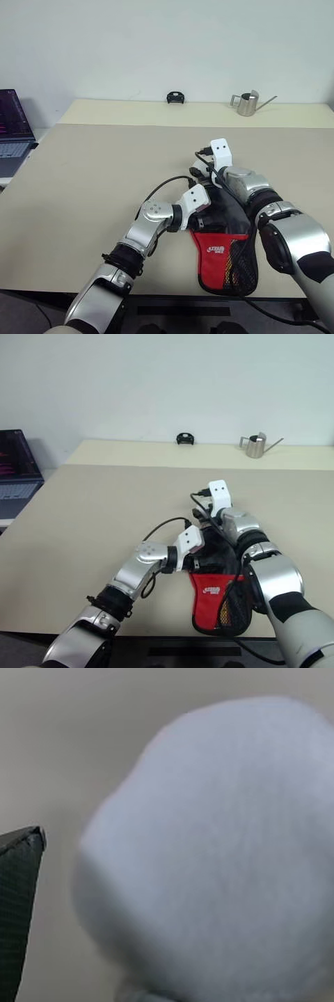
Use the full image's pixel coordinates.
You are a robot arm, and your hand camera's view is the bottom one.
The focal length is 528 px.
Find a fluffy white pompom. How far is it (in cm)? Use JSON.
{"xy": [240, 845], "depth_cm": 9.5}
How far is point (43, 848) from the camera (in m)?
0.095
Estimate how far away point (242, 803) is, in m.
0.097
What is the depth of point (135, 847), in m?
0.090
